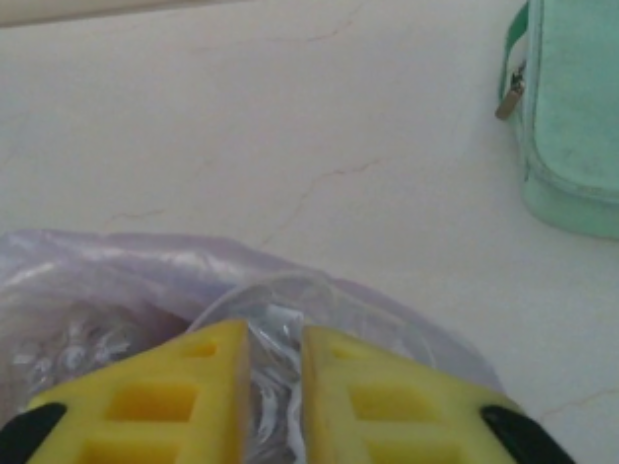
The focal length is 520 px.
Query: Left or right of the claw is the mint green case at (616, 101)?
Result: right
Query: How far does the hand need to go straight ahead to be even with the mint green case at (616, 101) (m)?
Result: 0.271
